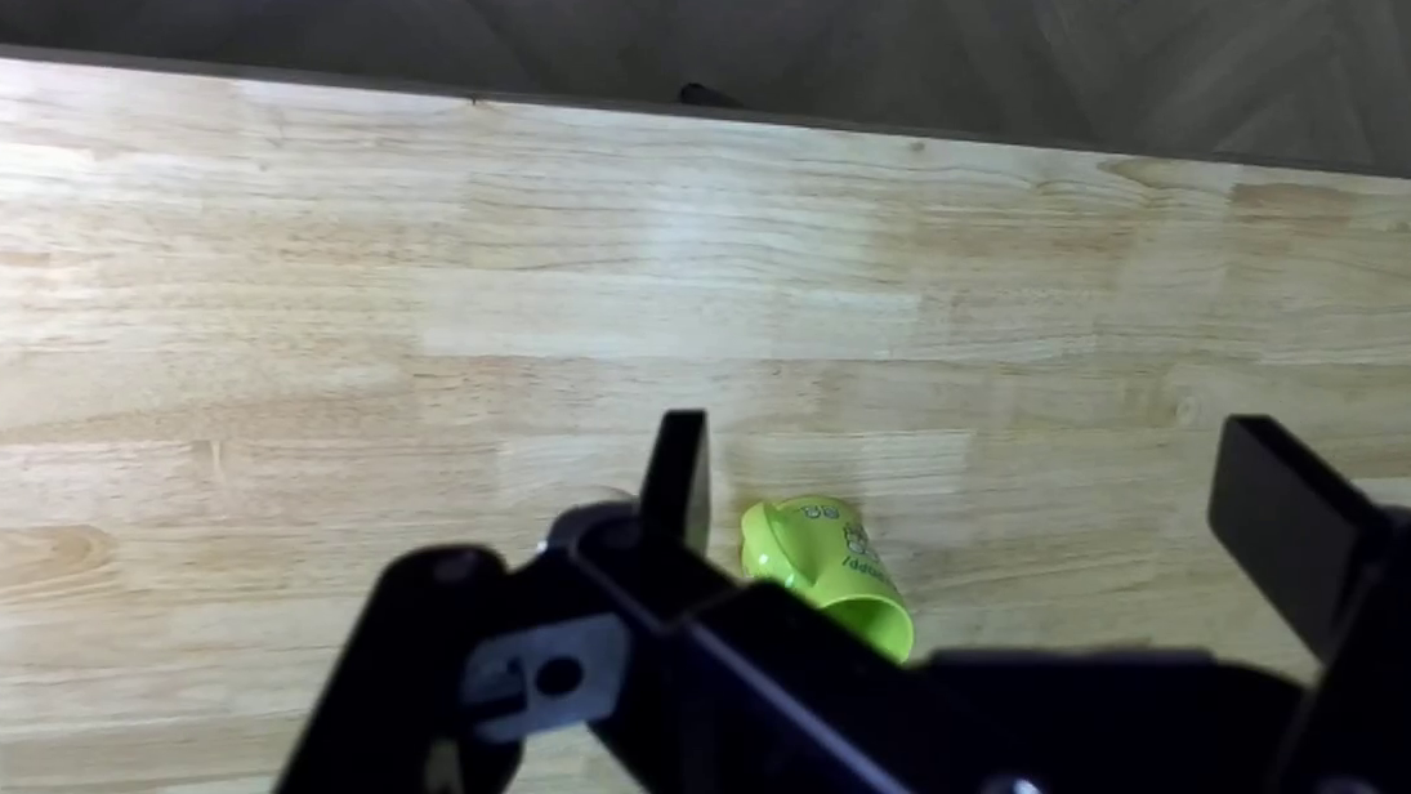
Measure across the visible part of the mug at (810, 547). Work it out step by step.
Real span ≈ 10.2 cm
Edges: (746, 510), (899, 598)
Span in the image = √((899 - 746)² + (598 - 510)²) = 177 px
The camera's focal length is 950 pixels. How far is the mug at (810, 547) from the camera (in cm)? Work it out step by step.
Distance = focal length · real span / span in the image = 950 · 10.2 / 177 = 54.7 cm
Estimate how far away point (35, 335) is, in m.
0.446
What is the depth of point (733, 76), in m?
1.160
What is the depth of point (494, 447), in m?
0.537
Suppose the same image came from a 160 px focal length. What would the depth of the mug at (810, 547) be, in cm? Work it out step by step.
Distance = focal length · real span / span in the image = 160 · 10.2 / 177 = 9.2 cm
